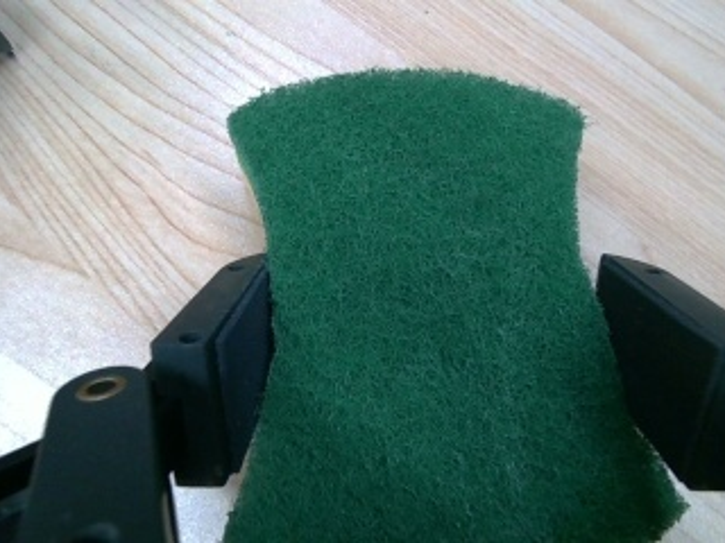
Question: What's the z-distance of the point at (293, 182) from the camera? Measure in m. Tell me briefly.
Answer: Estimated at 0.094 metres.

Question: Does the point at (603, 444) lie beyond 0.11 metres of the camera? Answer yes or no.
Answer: no

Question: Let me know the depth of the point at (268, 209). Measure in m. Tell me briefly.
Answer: Depth: 0.094 metres.

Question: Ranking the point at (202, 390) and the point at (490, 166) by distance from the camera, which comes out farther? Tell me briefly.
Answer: Farther: the point at (490, 166)

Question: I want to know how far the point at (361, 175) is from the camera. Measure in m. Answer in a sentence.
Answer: The camera is 0.092 metres from the point at (361, 175).

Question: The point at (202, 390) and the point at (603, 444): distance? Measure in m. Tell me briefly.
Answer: Roughly 0.063 metres.

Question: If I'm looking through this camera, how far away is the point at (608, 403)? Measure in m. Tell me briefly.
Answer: 0.080 metres from the camera.

